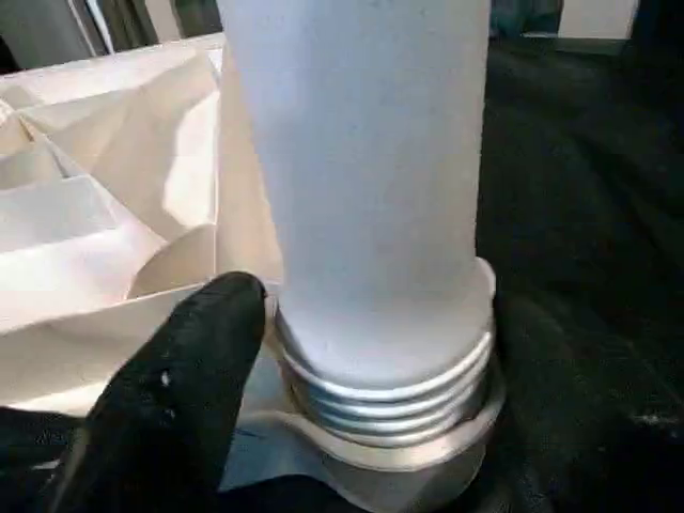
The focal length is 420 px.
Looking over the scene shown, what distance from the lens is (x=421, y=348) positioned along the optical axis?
6.9 centimetres

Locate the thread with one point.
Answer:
(389, 400)

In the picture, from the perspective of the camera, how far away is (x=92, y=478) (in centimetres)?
4.6

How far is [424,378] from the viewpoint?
0.230 ft

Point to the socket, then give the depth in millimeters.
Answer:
[405, 460], 76 millimeters
